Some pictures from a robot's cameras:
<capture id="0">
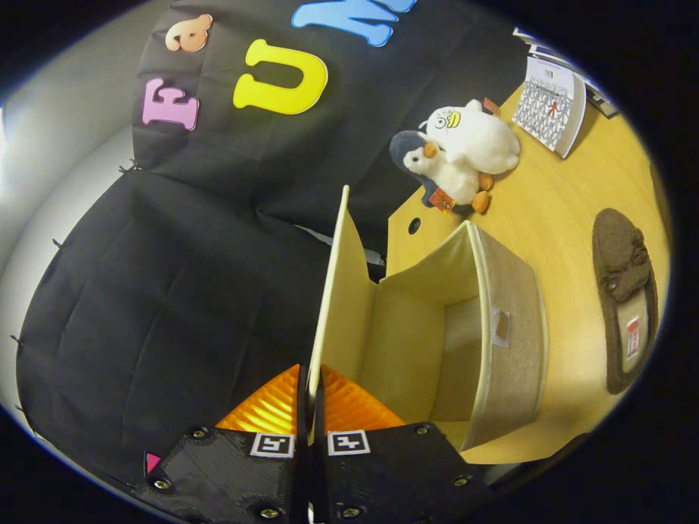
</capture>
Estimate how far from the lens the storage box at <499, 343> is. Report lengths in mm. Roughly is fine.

172 millimeters

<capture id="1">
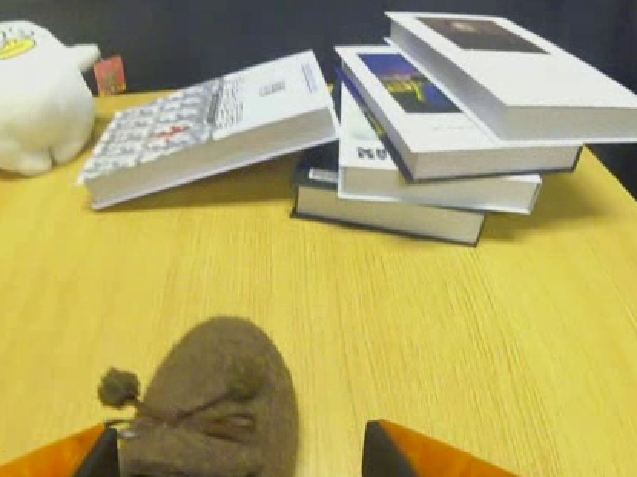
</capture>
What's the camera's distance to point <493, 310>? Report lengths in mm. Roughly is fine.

351 millimeters

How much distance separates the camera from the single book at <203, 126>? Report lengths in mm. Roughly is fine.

437 millimeters

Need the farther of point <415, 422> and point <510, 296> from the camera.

point <510, 296>

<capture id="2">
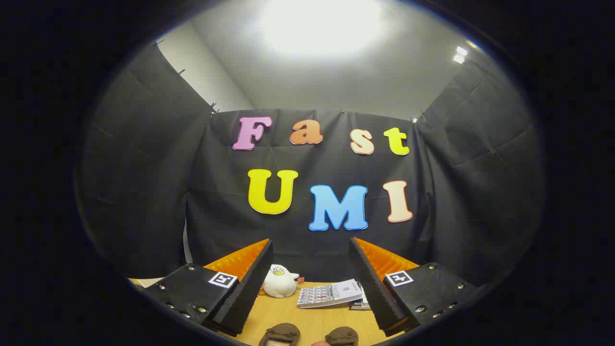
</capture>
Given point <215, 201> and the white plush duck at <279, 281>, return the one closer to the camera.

the white plush duck at <279, 281>

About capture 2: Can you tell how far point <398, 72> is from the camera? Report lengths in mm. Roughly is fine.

1543 millimeters

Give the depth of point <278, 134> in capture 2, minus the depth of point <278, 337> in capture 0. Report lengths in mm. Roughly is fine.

261 millimeters

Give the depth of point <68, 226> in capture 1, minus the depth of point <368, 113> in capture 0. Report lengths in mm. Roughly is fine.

-215 millimeters

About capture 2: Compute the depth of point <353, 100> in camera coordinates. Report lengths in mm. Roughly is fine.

2315 millimeters

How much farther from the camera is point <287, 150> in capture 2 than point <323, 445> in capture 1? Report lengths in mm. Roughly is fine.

786 millimeters

